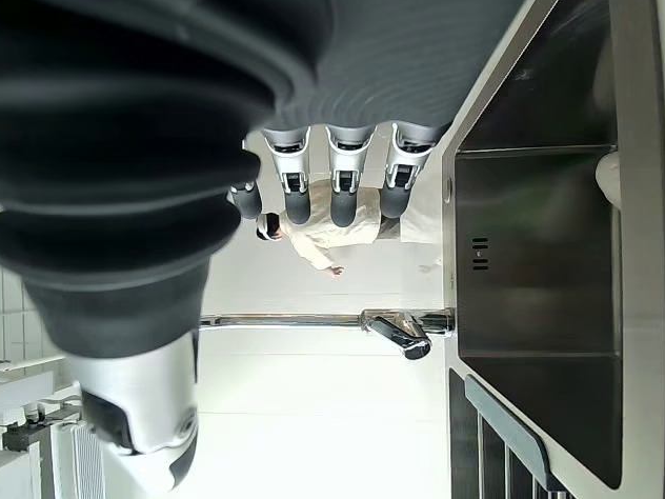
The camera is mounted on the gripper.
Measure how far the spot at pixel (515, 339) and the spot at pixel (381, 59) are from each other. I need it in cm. 44.6 centimeters
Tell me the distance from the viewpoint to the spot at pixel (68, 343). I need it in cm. 4.9 centimeters
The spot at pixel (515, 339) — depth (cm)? 42.8 centimeters
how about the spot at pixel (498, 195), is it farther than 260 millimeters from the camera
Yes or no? yes
